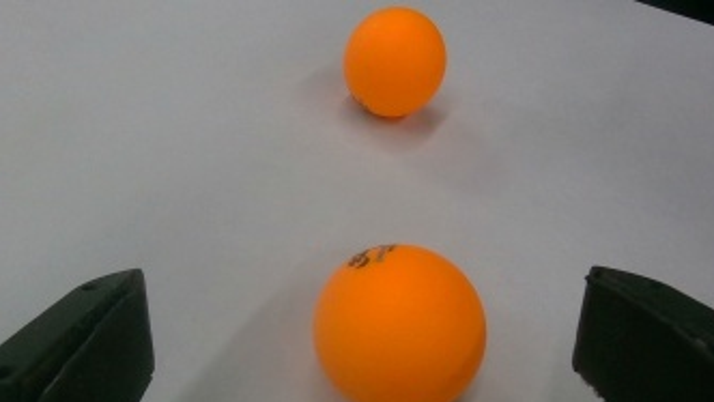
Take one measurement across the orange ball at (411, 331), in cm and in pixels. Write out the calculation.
True size ≈ 3.7 cm
Endpoints: (315, 331), (484, 331)
Size in the image = 484 - 315 = 169 px
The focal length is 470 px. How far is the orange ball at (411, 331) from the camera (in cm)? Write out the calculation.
Distance = focal length · true size / size in the image = 470 · 3.7 / 169 = 10.3 cm
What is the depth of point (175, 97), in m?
0.192
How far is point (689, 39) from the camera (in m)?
0.262
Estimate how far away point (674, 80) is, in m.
0.234
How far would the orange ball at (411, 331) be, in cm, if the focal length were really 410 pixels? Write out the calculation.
Distance = focal length · true size / size in the image = 410 · 3.7 / 169 = 9.0 cm
